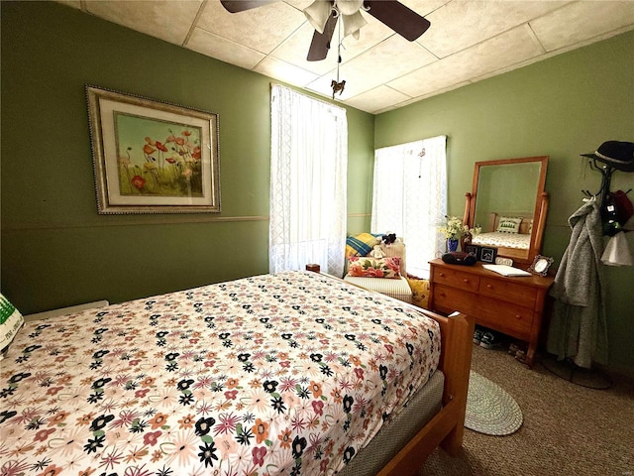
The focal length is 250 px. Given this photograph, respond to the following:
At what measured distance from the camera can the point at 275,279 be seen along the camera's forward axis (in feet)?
6.64

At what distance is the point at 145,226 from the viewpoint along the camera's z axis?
2.14 meters

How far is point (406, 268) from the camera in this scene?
3.32 metres

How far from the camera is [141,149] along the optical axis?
2.05 m

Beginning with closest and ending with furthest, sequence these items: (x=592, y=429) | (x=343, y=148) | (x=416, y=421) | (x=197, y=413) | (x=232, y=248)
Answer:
(x=197, y=413)
(x=416, y=421)
(x=592, y=429)
(x=232, y=248)
(x=343, y=148)

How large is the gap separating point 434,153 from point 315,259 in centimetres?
188

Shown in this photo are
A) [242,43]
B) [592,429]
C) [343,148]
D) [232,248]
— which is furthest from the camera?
[343,148]

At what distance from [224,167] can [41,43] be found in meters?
1.35

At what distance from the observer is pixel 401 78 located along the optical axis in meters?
2.57

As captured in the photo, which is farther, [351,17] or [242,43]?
[242,43]

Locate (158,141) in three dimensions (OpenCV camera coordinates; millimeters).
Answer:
(-1319, -806, 2121)

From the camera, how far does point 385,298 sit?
5.43 ft

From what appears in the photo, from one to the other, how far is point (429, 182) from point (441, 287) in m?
1.24

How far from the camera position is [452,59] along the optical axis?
220 centimetres

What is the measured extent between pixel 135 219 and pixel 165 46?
4.74 ft

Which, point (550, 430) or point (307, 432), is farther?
point (550, 430)

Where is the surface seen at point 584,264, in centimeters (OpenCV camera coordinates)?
(194, 19, 184)

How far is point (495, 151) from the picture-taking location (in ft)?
8.32

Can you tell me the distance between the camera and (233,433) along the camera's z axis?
28.1 inches

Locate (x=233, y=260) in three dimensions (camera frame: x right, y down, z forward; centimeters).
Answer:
(-86, 23, 262)

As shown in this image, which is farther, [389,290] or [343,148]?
[343,148]

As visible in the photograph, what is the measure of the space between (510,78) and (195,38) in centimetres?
280

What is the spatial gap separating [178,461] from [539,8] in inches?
112
